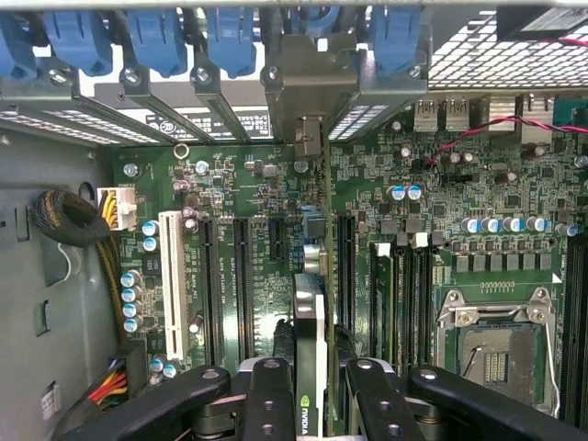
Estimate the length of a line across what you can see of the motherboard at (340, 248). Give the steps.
Actual size ≈ 26.5 cm
Endpoints: (136, 229), (565, 270)
Size in pixels = √((565 - 136)² + (270 - 229)²) = 431 px
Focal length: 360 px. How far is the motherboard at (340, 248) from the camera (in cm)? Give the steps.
Depth = focal length × actual size / size in pixels = 360 × 26.5 / 431 = 22.1 cm
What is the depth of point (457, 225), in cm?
21.9
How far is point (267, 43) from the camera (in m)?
0.101
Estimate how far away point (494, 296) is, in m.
0.224
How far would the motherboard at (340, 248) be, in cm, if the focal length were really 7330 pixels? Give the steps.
Depth = focal length × actual size / size in pixels = 7330 × 26.5 / 431 = 450.7 cm
